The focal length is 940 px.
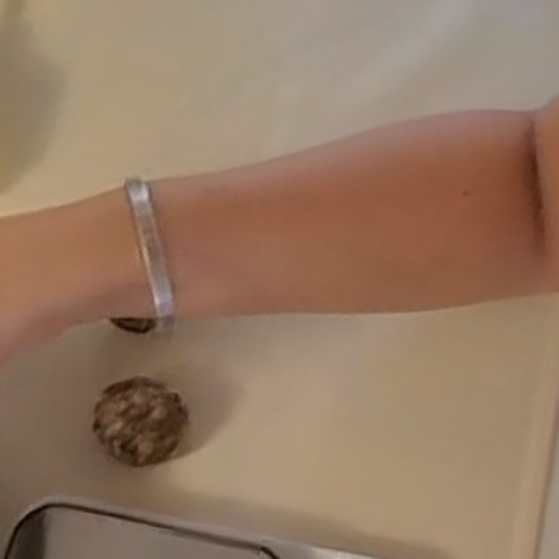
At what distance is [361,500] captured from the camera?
43.8 centimetres

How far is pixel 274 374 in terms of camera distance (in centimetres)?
45.8

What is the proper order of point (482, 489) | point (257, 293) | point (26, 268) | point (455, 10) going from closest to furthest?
1. point (26, 268)
2. point (257, 293)
3. point (482, 489)
4. point (455, 10)

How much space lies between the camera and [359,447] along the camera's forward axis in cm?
44.7

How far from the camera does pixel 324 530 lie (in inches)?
17.13

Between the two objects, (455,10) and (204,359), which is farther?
(455,10)

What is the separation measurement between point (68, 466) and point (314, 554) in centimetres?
12.4

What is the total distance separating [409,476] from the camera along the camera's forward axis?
43.9 cm

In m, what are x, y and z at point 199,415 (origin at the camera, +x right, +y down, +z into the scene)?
(-0.038, 0.065, 0.453)

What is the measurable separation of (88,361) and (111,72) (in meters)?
0.162

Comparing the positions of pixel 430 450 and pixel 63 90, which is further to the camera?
pixel 63 90

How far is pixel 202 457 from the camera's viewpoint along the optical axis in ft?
1.468

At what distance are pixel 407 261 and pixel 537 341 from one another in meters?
0.094

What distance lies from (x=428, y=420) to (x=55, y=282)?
19.7 cm

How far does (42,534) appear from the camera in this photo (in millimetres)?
407

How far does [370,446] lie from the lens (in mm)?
446

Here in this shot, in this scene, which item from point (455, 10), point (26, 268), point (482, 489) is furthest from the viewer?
point (455, 10)

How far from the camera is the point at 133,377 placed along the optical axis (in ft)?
1.482

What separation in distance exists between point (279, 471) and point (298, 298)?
101 millimetres

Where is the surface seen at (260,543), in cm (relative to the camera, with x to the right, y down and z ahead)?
(-0.8, 11.7, 41.6)

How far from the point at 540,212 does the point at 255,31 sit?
0.689 feet

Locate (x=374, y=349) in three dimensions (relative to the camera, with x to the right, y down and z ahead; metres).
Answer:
(0.046, 0.035, 0.457)

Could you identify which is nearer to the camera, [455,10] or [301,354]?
[301,354]
